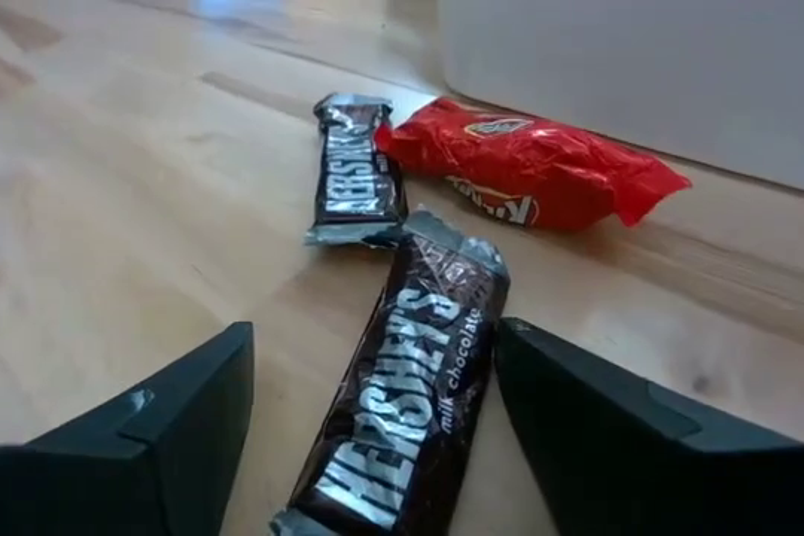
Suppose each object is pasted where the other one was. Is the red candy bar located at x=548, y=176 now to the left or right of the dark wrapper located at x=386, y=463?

Left

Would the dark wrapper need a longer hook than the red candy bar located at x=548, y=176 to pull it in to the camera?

No

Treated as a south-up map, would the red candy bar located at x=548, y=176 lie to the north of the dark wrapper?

No

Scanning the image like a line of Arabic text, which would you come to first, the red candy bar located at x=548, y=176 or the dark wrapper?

The red candy bar

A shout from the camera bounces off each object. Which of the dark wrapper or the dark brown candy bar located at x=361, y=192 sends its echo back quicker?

The dark wrapper

